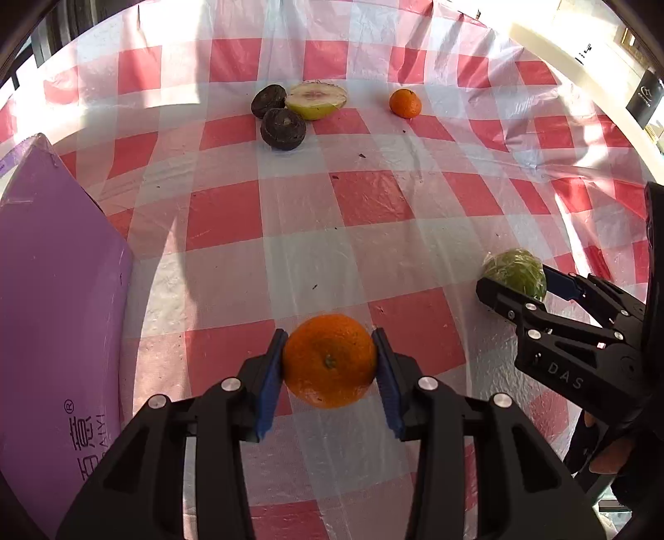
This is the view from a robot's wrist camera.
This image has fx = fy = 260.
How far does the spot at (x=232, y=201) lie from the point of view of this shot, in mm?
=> 176
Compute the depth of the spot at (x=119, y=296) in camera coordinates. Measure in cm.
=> 12.3
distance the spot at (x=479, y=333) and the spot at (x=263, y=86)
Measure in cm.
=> 32.3
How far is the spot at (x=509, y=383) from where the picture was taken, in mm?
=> 140
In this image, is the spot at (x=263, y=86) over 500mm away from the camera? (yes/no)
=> No.
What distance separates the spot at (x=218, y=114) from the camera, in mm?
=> 222
